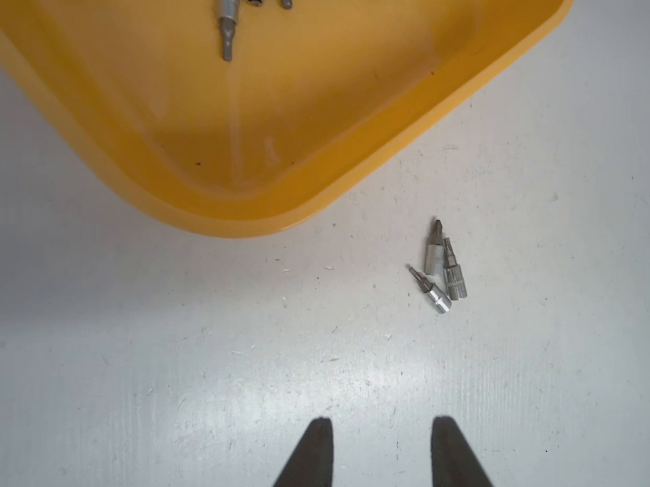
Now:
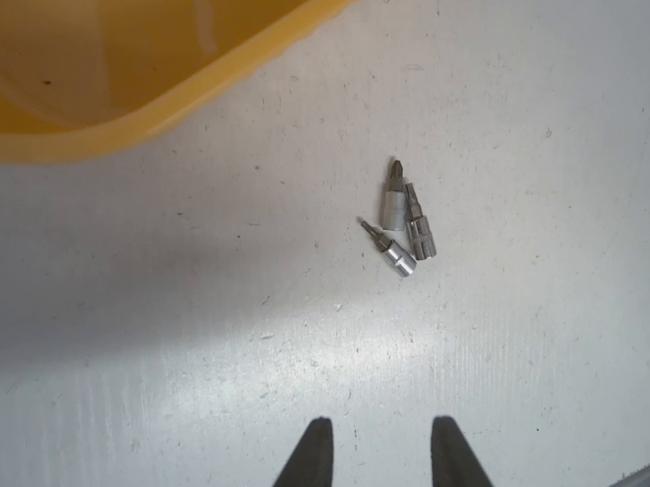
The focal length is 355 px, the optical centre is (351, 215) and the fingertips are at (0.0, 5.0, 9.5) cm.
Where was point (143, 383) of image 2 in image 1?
[242, 393]
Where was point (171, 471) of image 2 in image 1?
[257, 468]
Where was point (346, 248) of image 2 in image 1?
[396, 289]
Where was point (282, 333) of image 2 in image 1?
[345, 356]
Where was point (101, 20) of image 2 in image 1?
[242, 120]
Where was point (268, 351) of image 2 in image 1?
[334, 371]
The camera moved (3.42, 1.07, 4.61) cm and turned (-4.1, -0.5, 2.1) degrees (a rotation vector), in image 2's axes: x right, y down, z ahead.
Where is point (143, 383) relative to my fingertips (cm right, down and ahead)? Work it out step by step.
Same point in image 1: (242, 393)
Lens distortion: small
With the camera's turn undone = (242, 393) rotated by (4.1, 0.5, -2.1) degrees = (255, 365)
Parallax in x = 255 - 143 = 112 px
Pixels from centre = 255 - 351 = -96 px
Depth = (focal length × move right - pixels from centre × move ahead) / parallax = (355 × 3.42 - (-96) × 4.61) / 112 = (1214.1 - (-442.56)) / 112 = 1656.66 / 112 = 14.8 cm
Right of the camera ≈ -8.8 cm
Down from the camera ≈ 6.5 cm
From the fingertips = (right, down, depth) - fingertips = (-8.8, 6.5, 14.8) - (0.0, 5.0, 9.5) = (-8.8, 1.5, 5.3) cm
If I closed now, would that point be between the fingertips? no
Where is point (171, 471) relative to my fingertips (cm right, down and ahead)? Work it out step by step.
Same point in image 1: (257, 468)
Lens distortion: small
With the camera's turn undone = (257, 468) rotated by (4.1, 0.5, -2.1) degrees = (273, 434)
Parallax in x = 273 - 171 = 102 px
Pixels from centre = 273 - 351 = -78 px
Depth = (focal length × move right - pixels from centre × move ahead) / parallax = (355 × 3.42 - (-78) × 4.61) / 102 = (1214.1 - (-359.58)) / 102 = 1573.68 / 102 = 15.4 cm
Right of the camera ≈ -7.9 cm
Down from the camera ≈ 10.5 cm
From the fingertips = (right, down, depth) - fingertips = (-7.9, 10.5, 15.4) - (0.0, 5.0, 9.5) = (-7.9, 5.5, 5.9) cm
If I closed now, would that point be between the fingertips? no
